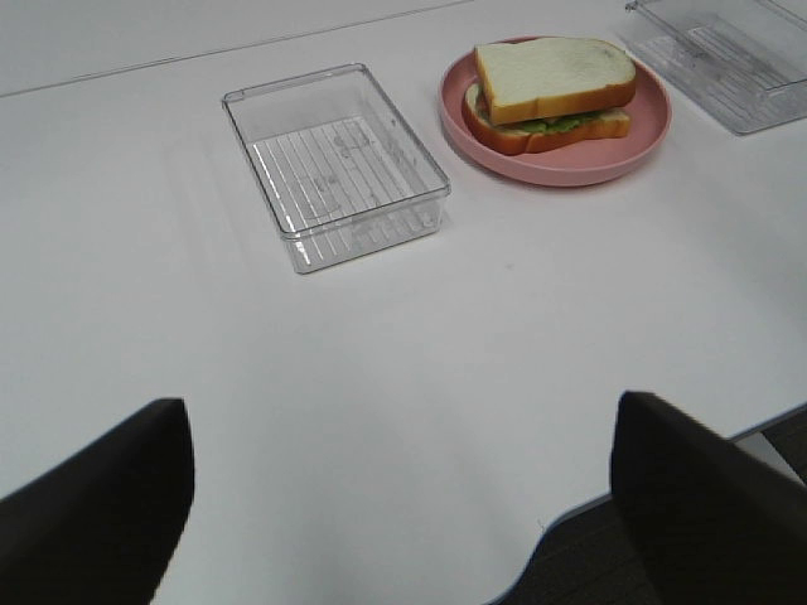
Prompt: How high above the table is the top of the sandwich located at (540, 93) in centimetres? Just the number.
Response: 5.7

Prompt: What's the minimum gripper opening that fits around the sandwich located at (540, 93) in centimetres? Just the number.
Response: 15.0

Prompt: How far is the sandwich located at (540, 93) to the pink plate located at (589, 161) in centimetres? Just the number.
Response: 7.5

